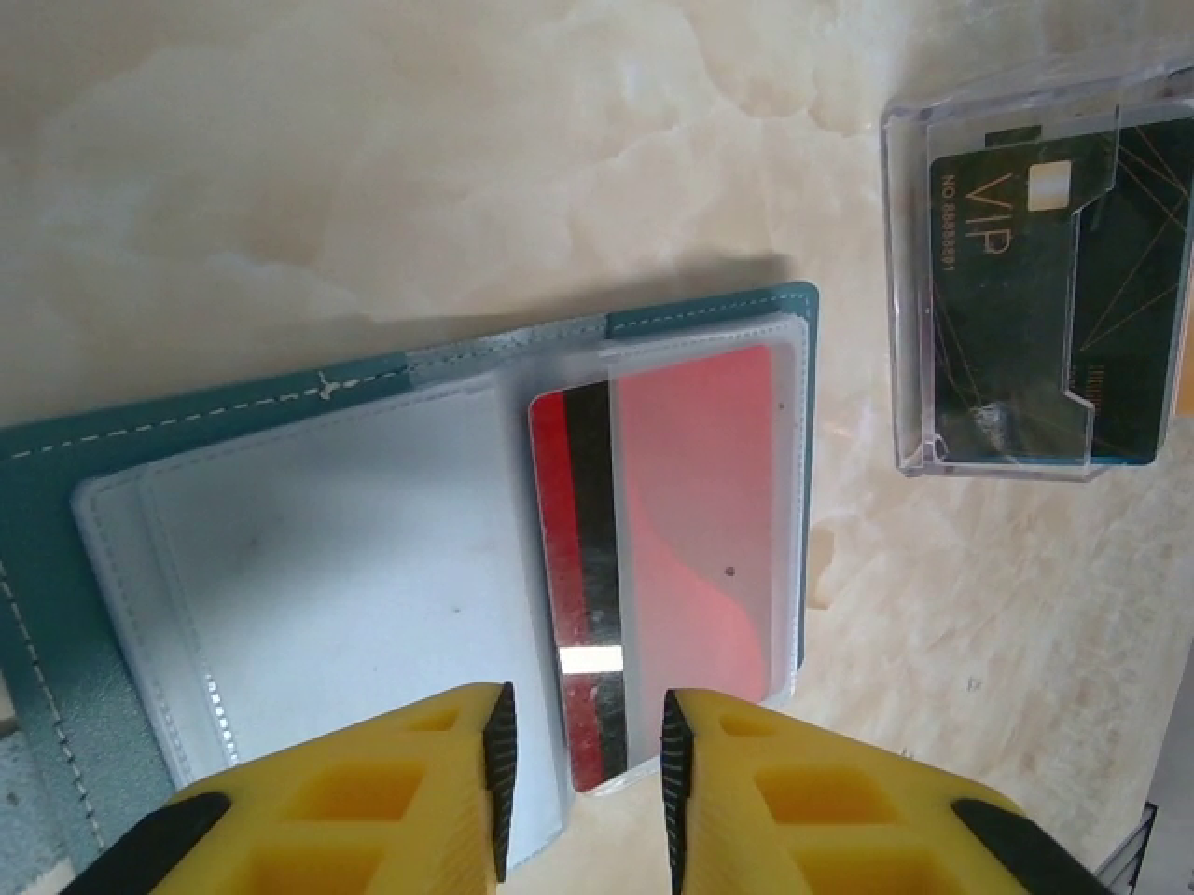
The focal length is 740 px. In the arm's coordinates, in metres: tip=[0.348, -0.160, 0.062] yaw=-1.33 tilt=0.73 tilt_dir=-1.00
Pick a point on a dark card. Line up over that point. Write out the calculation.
Dark card: at (1017, 280)
Going straight down, the gripper lands at: (446, 621)
Error right in the picture ≈ 0.154 m
Error up in the picture ≈ 0.055 m
Picture right, in the arm's axes = (cos(yaw), sin(yaw)) = (cos(-1.33), sin(-1.33)) = (0.238, -0.971)
Picture up, in the arm's axes = (-sin(yaw), cos(yaw)) = (0.971, 0.238)
Move = error right × picture right + error up × picture up = 0.154 × (0.238, -0.971) + 0.055 × (0.971, 0.238) = (0.090, -0.136) m
Goal = tip + move = (0.348, -0.160) + (0.090, -0.136) = (0.438, -0.296) m
Length of the move = √(0.090² + (-0.136)²) = 0.163 m
Lined up to begin with (within 0.02 m)? 0.163 ≥ 0.02, so no
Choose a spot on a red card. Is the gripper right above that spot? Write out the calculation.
Red card: at (681, 541)
Going straight down, the gripper lands at: (446, 621)
Error right in the picture ≈ 0.049 m
Error up in the picture ≈ 0.003 m
Picture right, in the arm's axes = (cos(yaw), sin(yaw)) = (cos(-1.33), sin(-1.33)) = (0.238, -0.971)
Picture up, in the arm's axes = (-sin(yaw), cos(yaw)) = (0.971, 0.238)
Move = error right × picture right + error up × picture up = 0.049 × (0.238, -0.971) + 0.003 × (0.971, 0.238) = (0.015, -0.047) m
Goal = tip + move = (0.348, -0.160) + (0.015, -0.047) = (0.363, -0.207) m
Length of the move = √(0.015² + (-0.047)²) = 0.049 m
Lined up (within 0.02 m)? 0.049 ≥ 0.02, so no
